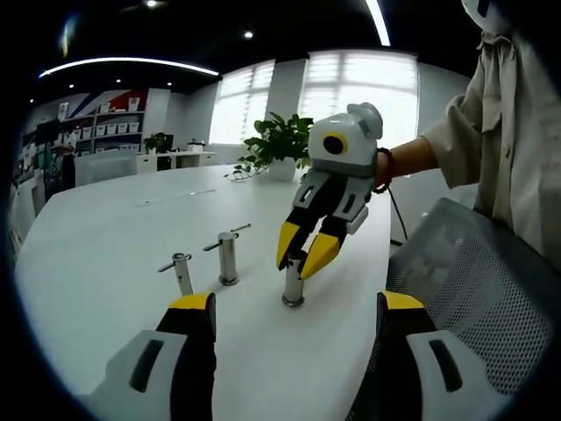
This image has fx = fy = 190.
Query: What's the distance to the spot at pixel column 229, row 78 from the camera position? Roughly is fine.
Result: 3.3 metres
Query: In this picture, how far from the camera is the spot at pixel column 244, row 148? Roughly is fine.
Result: 3.3 metres
Query: nearer the camera? the spot at pixel column 307, row 265 or the spot at pixel column 297, row 60
Result: the spot at pixel column 307, row 265
Query: I need to know which is nearer the camera, the spot at pixel column 406, row 210 or the spot at pixel column 240, row 86.
Result: the spot at pixel column 406, row 210
Query: distance the spot at pixel column 297, row 60 and the spot at pixel column 244, row 148
Roughly is fine.
Result: 1.9 metres
Query: Is the gap between the camera and the spot at pixel column 339, row 79 smaller than 0.87 metres?
Result: no
